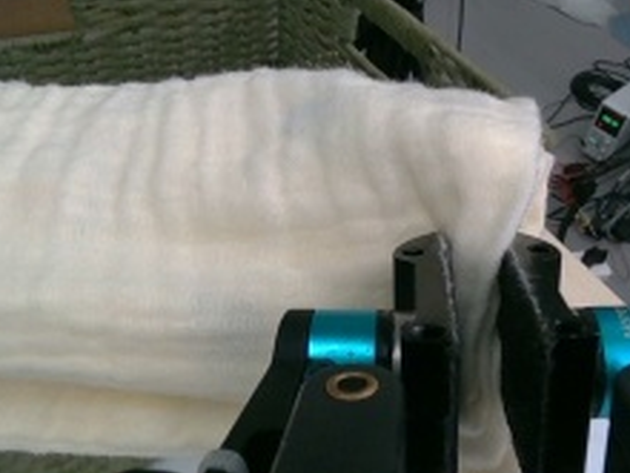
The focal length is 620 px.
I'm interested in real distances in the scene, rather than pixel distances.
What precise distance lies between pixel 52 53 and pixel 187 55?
0.089m

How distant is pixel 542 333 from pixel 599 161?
157.4 centimetres

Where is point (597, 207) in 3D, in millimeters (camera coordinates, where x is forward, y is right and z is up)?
(1390, 663, 69)

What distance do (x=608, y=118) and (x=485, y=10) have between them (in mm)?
806

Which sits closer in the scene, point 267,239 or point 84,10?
point 267,239

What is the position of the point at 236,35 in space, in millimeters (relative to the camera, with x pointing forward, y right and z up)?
(476, -55, 147)

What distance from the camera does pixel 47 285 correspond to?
113 millimetres

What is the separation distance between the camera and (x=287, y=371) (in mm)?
77

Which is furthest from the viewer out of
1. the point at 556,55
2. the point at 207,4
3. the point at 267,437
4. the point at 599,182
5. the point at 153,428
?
the point at 556,55

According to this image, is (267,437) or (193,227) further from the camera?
(193,227)

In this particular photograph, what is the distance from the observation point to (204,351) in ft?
0.392

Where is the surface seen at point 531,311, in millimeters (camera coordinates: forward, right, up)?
(81, 29, -10)

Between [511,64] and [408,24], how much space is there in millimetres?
1657

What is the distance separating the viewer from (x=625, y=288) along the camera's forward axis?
1.256m

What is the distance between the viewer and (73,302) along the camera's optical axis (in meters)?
0.113

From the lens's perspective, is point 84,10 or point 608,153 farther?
point 608,153

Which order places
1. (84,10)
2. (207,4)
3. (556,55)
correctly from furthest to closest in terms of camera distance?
(556,55)
(207,4)
(84,10)

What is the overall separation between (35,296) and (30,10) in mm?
1885

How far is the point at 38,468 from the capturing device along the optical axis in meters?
0.246

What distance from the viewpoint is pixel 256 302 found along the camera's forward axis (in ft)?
0.384

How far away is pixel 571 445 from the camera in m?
0.075

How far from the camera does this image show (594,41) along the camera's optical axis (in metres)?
1.997

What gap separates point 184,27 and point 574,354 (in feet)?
1.399
